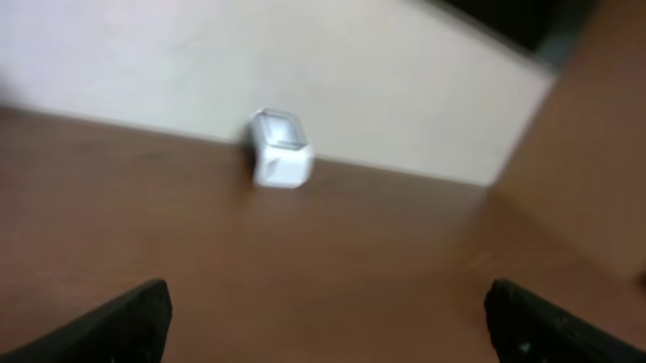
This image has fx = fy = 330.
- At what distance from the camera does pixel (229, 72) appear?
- It's about 55.4 centimetres away.
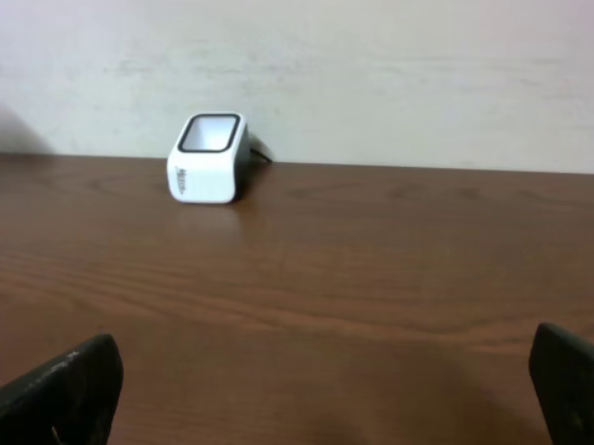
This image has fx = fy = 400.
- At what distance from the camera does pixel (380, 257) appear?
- It's about 40.0 centimetres away.
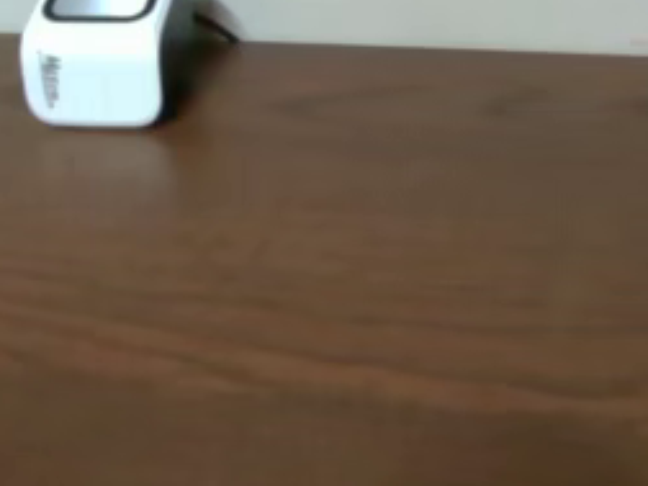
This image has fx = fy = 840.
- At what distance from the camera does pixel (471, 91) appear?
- It's about 53.4 centimetres away.
